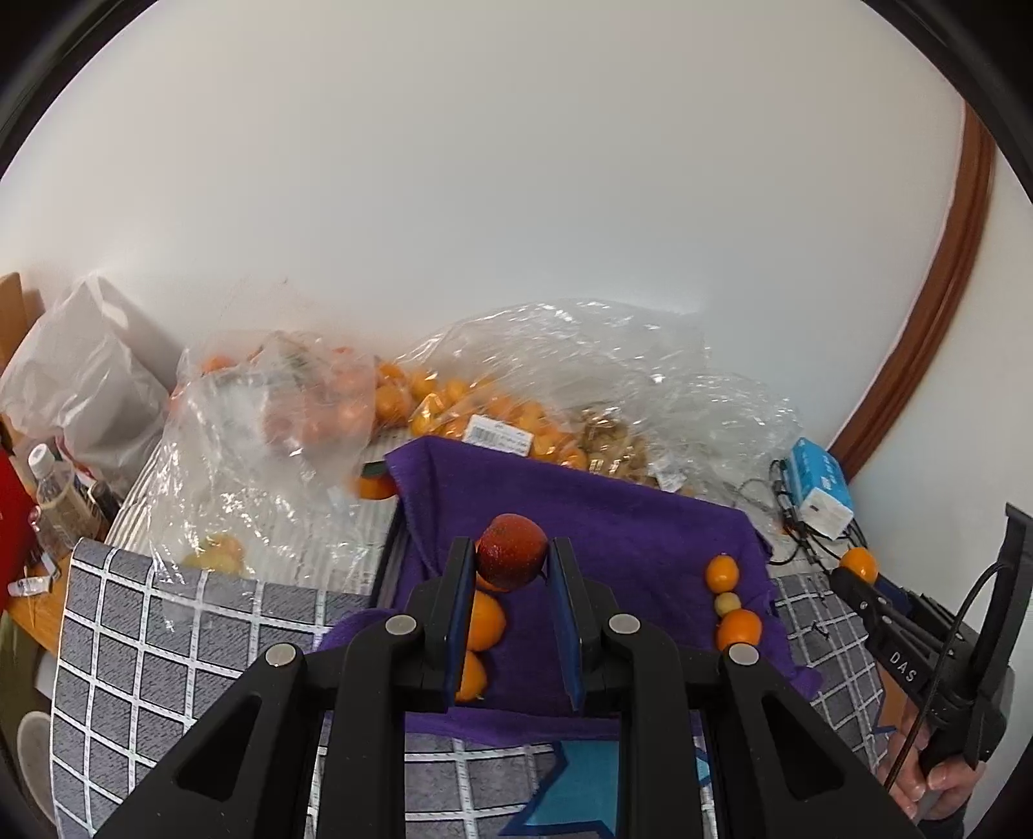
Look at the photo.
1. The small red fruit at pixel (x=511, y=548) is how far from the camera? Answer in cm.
About 11.1cm
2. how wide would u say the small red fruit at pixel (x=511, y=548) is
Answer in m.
About 0.020m
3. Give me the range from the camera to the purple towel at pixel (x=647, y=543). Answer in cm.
About 33.2cm
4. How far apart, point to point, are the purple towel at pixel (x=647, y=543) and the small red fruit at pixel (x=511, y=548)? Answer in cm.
About 25.8cm
